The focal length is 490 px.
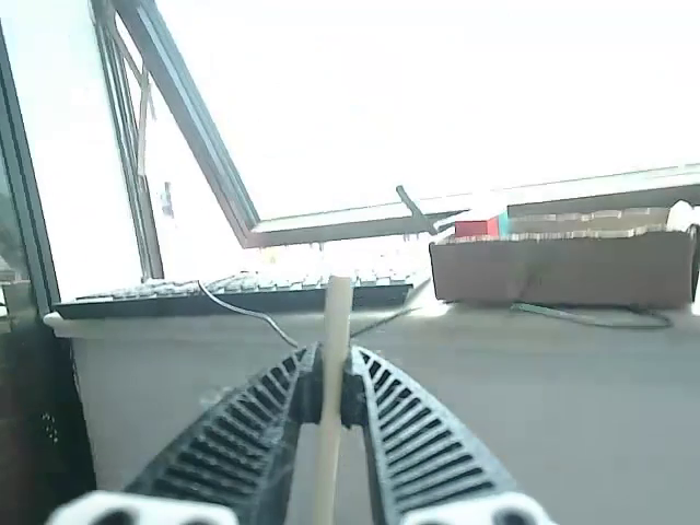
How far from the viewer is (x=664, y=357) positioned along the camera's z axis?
355mm

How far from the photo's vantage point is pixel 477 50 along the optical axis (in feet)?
2.136

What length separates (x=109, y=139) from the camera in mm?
723

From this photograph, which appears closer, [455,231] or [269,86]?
[455,231]

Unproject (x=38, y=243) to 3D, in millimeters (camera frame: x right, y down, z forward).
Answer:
(-415, -26, 634)

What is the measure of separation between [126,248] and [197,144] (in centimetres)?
19.3

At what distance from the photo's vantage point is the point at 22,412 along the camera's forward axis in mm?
631

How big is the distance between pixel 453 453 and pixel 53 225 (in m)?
0.708

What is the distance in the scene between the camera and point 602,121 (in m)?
0.644

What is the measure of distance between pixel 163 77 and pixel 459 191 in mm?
478

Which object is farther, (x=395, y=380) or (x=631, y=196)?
(x=631, y=196)

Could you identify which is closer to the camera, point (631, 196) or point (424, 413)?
point (424, 413)

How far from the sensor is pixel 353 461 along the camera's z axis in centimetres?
49.5

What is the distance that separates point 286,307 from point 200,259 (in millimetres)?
447

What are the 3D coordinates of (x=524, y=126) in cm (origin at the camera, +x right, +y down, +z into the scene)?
(22.5, -19.1, 68.9)

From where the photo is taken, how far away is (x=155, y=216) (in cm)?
78.0

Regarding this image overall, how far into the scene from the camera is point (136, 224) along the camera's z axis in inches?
29.79
